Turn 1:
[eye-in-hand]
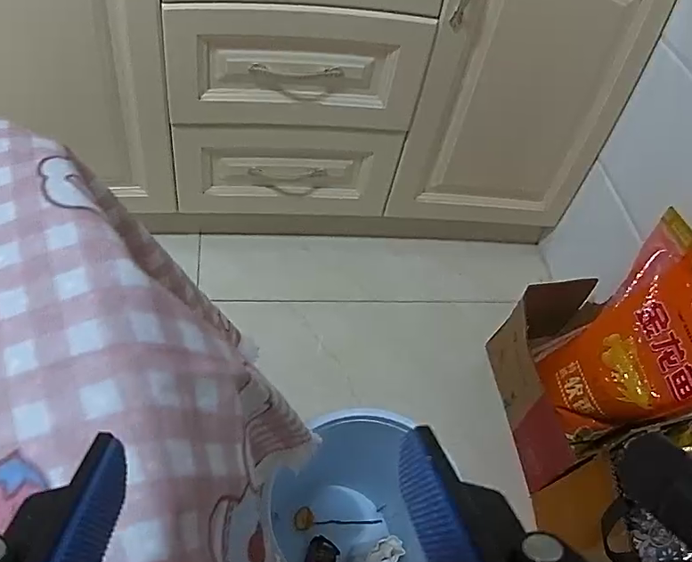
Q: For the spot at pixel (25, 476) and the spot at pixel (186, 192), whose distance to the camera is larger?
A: The spot at pixel (186, 192)
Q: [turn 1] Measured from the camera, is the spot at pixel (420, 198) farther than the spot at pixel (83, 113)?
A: Yes
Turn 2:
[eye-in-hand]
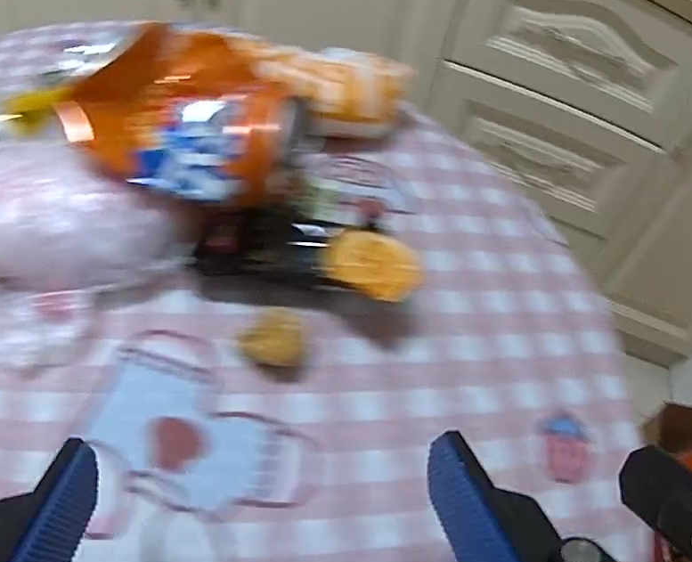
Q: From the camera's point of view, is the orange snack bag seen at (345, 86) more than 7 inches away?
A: Yes
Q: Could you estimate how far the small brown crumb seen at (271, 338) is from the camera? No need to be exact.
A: 8 inches
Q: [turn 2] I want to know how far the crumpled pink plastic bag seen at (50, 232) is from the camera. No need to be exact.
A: 7 inches
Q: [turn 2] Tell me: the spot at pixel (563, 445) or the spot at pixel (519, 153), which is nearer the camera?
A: The spot at pixel (563, 445)
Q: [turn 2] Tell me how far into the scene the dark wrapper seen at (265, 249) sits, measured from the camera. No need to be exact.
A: 9 inches
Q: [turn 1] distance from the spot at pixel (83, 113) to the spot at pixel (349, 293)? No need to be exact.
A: 24 inches
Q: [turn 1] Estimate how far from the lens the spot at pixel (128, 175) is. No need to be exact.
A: 36 inches
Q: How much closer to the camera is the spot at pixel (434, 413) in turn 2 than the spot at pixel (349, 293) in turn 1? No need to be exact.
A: 35 inches
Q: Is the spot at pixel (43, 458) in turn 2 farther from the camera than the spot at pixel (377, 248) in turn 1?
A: No
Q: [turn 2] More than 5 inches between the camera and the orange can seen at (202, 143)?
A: Yes
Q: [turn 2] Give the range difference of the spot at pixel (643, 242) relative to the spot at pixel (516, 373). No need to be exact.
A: 29 inches
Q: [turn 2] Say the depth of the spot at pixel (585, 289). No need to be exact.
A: 11 inches
